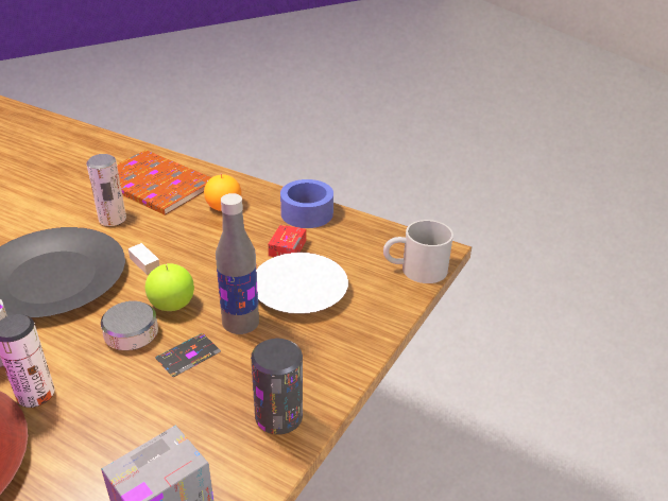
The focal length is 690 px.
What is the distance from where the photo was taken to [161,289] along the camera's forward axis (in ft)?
3.539

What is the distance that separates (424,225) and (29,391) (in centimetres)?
68.6

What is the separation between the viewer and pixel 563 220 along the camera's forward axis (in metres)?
2.693

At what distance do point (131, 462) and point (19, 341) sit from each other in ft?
0.973

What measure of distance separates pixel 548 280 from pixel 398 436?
875 millimetres

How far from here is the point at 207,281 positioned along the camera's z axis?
119.0 cm

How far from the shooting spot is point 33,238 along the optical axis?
4.114 ft

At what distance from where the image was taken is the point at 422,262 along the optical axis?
46.37 inches

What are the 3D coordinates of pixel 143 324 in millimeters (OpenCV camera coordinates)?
(-290, 113, 1047)

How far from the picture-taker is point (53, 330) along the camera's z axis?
1.080 metres

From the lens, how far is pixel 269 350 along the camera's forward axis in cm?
88.5

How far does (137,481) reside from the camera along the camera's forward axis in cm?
66.8

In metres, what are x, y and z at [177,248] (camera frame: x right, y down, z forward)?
(-0.287, -0.003, 1.266)

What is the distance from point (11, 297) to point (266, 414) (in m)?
0.523

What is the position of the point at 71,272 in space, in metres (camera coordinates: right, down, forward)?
(-0.460, 0.038, 1.196)

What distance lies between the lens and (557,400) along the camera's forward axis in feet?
6.404
